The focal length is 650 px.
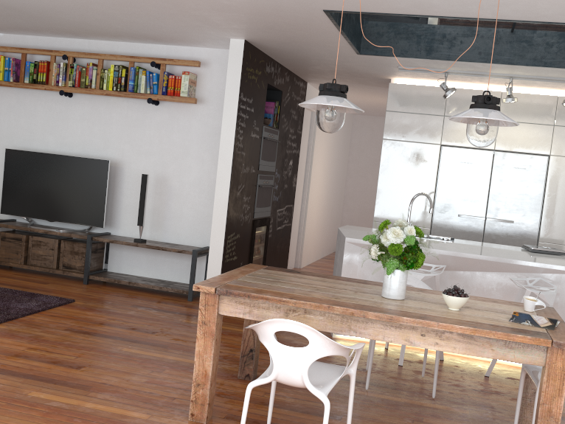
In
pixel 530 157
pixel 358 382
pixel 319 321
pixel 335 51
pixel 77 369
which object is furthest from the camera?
pixel 530 157

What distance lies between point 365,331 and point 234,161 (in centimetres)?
317

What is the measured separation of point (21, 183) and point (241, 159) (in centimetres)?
251

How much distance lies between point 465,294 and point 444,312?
0.53ft

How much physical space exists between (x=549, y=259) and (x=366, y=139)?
6.87 m

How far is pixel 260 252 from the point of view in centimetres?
721

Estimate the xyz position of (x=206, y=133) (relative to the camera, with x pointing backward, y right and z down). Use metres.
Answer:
(-6.69, -0.77, -0.79)

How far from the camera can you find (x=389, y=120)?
7155mm

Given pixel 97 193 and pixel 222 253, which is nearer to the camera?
pixel 222 253

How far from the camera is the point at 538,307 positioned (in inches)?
148

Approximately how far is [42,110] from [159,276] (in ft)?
7.28

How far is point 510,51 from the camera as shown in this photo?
18.5 feet

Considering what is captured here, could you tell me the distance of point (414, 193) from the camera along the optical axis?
7.11m

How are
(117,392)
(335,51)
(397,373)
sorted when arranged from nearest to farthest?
(117,392)
(397,373)
(335,51)

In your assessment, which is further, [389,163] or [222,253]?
[389,163]

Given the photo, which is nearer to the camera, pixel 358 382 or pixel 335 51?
pixel 358 382

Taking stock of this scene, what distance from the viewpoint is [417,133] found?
7079 millimetres

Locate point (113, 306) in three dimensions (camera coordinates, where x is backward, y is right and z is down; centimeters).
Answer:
(-588, -150, 84)

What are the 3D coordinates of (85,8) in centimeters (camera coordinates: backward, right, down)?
(-546, -162, -167)

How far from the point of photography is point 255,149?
6.65 meters

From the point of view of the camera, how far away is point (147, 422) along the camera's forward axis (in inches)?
134

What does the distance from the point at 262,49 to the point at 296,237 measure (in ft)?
11.3

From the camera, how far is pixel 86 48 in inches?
276
